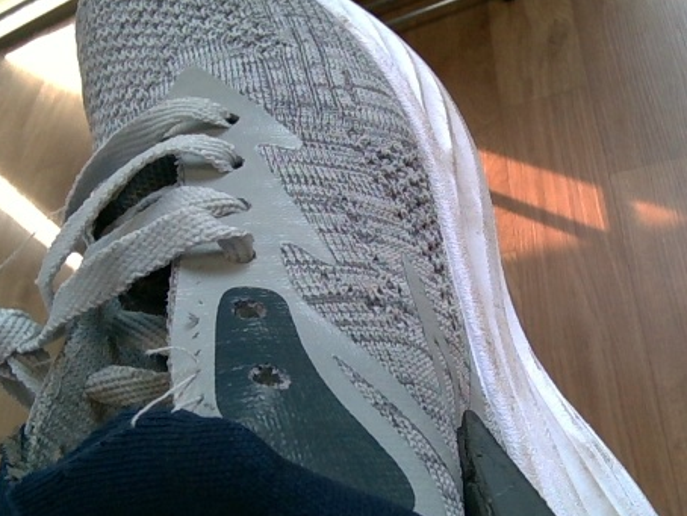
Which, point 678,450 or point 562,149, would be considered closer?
point 678,450

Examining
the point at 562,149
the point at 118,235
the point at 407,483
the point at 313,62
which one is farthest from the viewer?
the point at 562,149

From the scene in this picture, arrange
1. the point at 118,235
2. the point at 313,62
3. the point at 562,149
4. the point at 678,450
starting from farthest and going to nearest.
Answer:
the point at 562,149
the point at 678,450
the point at 313,62
the point at 118,235

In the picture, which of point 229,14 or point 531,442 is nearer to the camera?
point 531,442

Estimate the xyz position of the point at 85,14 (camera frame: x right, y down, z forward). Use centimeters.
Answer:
(-6.8, -6.5, 17.0)

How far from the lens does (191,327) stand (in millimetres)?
77

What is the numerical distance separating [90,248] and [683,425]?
53.6cm

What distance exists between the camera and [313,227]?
3.97 inches

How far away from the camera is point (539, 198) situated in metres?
0.660

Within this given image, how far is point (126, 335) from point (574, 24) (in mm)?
810

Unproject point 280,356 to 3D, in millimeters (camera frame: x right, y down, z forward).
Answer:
(-8, 12, 75)

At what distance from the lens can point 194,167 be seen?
111 millimetres

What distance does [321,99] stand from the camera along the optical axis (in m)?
0.134

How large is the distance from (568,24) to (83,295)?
814 mm

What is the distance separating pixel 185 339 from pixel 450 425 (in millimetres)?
36

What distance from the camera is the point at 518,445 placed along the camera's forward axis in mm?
109

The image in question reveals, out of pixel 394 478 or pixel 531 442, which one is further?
pixel 531 442

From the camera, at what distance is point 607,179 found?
24.93 inches

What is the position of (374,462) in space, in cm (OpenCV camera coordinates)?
(0.4, 2.4, 7.0)

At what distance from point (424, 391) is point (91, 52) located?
131mm

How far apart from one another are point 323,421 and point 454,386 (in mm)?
29

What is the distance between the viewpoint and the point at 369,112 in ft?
0.443

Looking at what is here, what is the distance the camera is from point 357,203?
112mm
